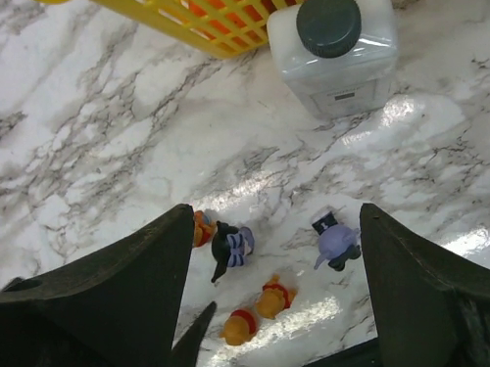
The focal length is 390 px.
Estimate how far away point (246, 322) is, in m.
0.364
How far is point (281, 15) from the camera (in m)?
0.230
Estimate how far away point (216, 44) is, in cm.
34.7
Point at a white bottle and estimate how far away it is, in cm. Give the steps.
Position in the image: (332, 44)
Edge pixels: (275, 63), (397, 40)
Size in the image = √((397 - 275)² + (63 - 40)²) = 124 px
True size ≈ 7.1 cm
Distance from the camera = focal length × true size / size in the image = 390 × 7.1 / 124 = 22.3 cm
